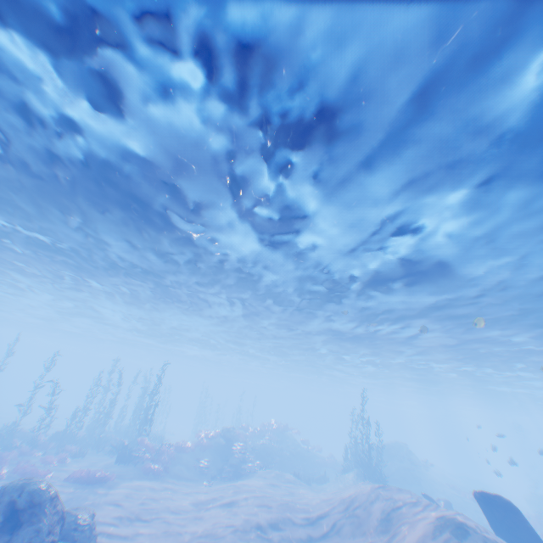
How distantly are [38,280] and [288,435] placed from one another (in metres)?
32.4

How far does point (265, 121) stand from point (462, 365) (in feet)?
104

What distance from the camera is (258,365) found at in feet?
166

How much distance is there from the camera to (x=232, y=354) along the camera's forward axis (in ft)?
144

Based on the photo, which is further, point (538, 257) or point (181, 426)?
point (181, 426)

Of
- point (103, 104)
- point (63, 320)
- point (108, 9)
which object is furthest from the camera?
point (63, 320)

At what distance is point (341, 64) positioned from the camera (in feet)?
20.3

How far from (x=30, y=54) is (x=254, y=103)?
234 inches

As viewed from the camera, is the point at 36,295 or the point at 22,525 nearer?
the point at 22,525

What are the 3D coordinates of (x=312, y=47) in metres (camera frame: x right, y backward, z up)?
(0.91, -6.00, 4.94)

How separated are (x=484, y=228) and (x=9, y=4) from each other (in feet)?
49.6

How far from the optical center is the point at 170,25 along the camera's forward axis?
604cm

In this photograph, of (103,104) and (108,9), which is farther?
(103,104)

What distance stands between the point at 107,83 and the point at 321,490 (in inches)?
965

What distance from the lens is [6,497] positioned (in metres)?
8.63

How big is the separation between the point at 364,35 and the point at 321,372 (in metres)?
47.5

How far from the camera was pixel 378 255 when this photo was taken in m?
12.8

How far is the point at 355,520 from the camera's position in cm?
1205

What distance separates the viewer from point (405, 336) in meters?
22.6

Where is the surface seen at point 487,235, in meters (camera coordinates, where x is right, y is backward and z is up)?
(8.29, -10.42, 1.38)

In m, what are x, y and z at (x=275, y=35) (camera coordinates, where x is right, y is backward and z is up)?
(0.08, -5.91, 5.14)

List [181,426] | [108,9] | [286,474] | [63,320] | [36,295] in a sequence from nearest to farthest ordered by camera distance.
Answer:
[108,9] < [286,474] < [36,295] < [63,320] < [181,426]

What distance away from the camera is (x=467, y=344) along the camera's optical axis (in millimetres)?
22062
